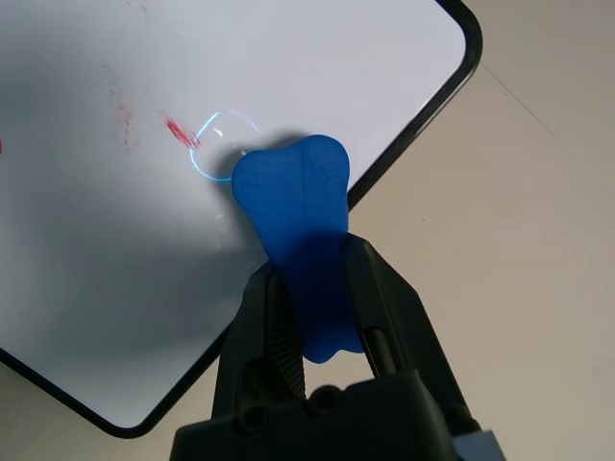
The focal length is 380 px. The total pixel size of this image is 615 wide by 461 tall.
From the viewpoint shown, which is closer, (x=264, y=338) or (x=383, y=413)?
(x=383, y=413)

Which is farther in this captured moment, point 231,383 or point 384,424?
point 231,383

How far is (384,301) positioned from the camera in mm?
92

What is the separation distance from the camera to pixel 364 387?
0.064 m

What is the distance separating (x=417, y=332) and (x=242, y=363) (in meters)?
0.041

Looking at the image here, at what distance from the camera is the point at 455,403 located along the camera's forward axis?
69 millimetres

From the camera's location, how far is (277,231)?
0.124 meters

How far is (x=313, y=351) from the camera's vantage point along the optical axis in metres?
0.135

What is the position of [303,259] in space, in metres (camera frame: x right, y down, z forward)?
(0.000, 0.010, 0.126)

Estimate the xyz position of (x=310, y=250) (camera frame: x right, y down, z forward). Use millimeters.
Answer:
(3, 7, 125)

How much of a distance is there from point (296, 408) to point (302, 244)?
0.065 meters

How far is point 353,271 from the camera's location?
104 mm

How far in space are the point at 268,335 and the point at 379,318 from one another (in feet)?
0.092

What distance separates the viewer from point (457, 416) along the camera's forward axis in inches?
2.64

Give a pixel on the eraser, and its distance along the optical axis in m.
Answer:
(299, 206), 0.123 m

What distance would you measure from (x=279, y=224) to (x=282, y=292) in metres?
0.022

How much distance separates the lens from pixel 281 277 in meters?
0.125

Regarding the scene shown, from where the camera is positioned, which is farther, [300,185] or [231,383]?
[300,185]
